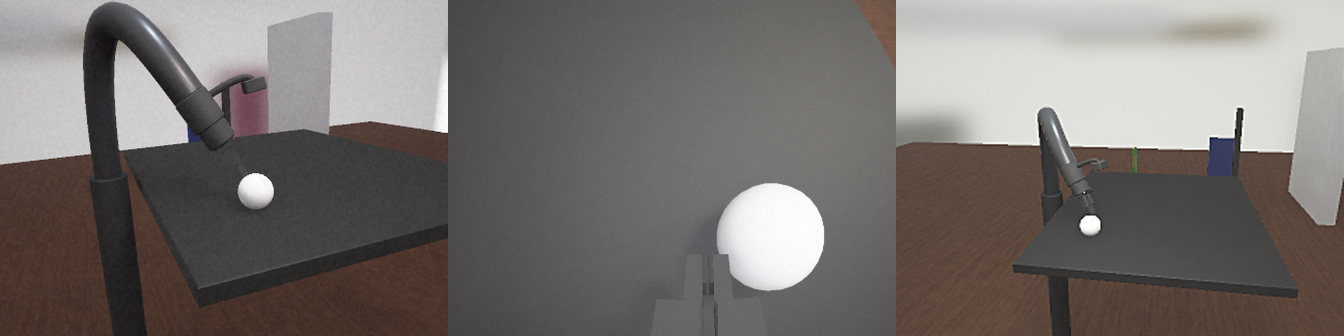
How far does the camera sit from pixel <847, 148>? Tell me briefly.
Depth: 211 mm.

Work out how far the ball at pixel <770, 237> is from the camera's viewpoint. Tell me briefly.
The depth is 139 mm.

For pixel <774, 24> and pixel <783, 325>, whose distance to the camera is larger? Tell me briefly.
Pixel <774, 24> sits farther back.

How far away from the viewer does pixel <557, 160> sit? Tell me briefly.
Estimated at 220 mm.

